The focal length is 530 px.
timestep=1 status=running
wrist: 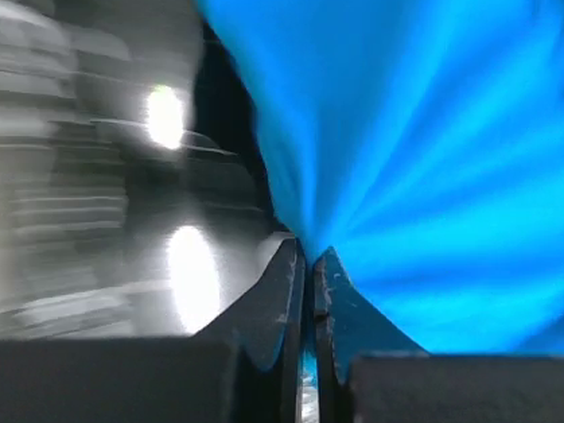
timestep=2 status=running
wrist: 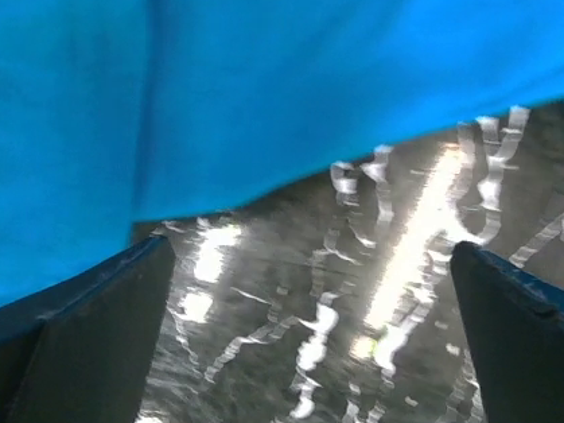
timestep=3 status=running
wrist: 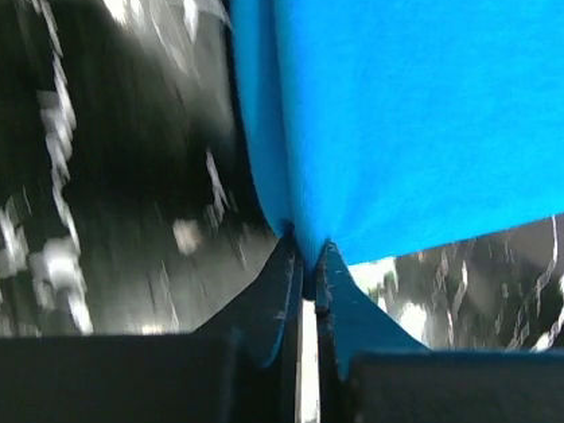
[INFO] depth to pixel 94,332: 144 millimeters
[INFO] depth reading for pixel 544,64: 157 millimeters
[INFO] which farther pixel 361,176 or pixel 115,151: Pixel 361,176
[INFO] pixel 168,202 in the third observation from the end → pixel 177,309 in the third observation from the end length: 42 millimeters
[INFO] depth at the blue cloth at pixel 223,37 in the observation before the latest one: 165 millimeters
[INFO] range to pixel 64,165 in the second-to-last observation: 168 millimeters
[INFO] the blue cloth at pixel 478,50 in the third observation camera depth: 145 millimeters
